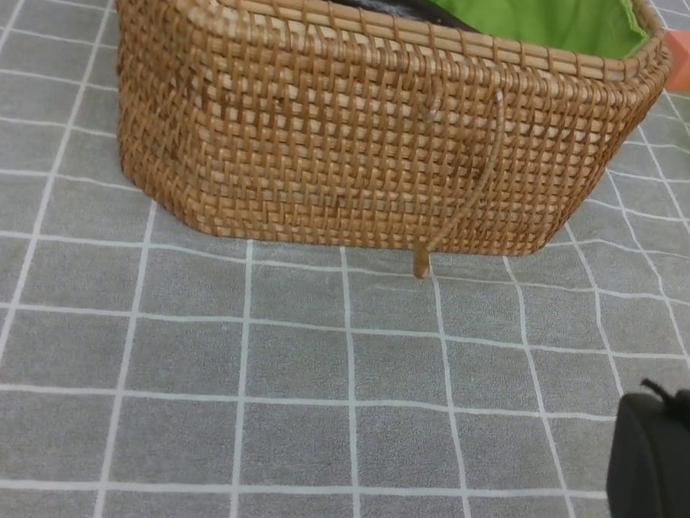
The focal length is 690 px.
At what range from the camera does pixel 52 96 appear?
400 millimetres

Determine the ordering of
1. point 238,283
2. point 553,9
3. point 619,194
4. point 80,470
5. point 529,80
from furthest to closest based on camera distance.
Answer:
point 619,194, point 553,9, point 238,283, point 529,80, point 80,470

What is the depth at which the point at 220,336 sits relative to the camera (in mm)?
320

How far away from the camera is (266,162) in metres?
0.32

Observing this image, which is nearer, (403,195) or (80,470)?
(80,470)

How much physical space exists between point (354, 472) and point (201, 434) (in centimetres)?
6.5

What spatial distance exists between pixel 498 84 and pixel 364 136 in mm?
64

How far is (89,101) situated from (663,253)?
359mm

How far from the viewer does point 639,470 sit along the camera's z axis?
9.6 cm

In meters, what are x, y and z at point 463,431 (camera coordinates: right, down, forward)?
(0.055, 0.080, 0.315)

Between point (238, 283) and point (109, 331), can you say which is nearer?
point (109, 331)

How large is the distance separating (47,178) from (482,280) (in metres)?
0.23

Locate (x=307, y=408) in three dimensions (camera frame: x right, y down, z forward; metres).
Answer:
(-0.016, 0.066, 0.307)

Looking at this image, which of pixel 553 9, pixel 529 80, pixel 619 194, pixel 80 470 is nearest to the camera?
pixel 80 470

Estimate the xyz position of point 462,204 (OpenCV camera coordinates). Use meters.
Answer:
(0.061, -0.028, 0.360)

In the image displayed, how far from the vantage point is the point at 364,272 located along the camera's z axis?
0.37 m

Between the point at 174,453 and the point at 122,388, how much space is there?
0.04 meters

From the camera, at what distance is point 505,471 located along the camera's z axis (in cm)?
30.5

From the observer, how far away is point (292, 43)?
0.917ft

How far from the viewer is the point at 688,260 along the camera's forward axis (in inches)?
16.99

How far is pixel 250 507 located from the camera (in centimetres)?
27.2

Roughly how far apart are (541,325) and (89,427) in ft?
0.74

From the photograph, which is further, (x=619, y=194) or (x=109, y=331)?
(x=619, y=194)
